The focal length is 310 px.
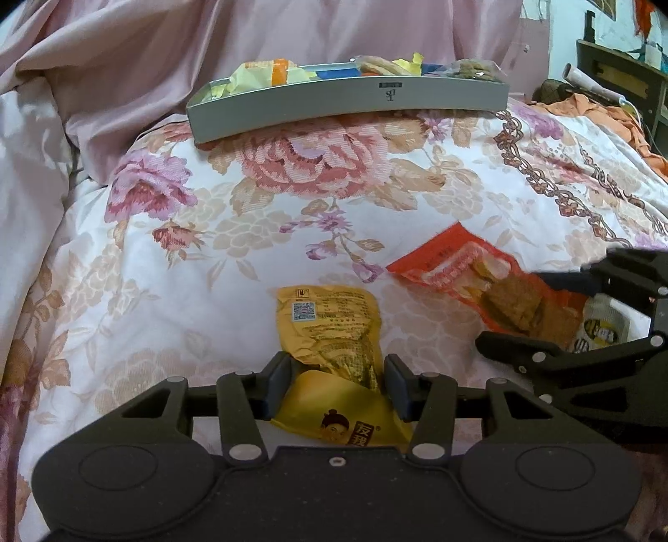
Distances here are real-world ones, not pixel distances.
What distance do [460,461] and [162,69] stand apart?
515 mm

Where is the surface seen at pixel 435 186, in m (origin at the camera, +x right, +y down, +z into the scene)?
(0.097, -0.100, 0.287)

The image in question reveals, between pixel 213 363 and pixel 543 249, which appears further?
pixel 543 249

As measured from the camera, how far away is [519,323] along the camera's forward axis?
16.6 centimetres

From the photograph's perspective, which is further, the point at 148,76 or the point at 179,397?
the point at 148,76

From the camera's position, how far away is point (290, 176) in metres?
0.284

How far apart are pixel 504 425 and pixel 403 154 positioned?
29.9cm

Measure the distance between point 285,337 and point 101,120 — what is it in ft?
1.267

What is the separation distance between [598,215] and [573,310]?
0.206m

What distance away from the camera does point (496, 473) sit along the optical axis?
0.049 m

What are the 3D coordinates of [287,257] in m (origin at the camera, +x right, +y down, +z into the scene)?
(-0.036, -0.022, 0.224)

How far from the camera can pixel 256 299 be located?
197 millimetres

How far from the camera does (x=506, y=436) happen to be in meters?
0.060

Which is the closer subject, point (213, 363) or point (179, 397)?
point (179, 397)

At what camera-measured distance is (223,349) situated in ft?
0.534

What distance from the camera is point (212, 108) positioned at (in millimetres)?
216

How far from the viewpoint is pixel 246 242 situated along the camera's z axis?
0.239m
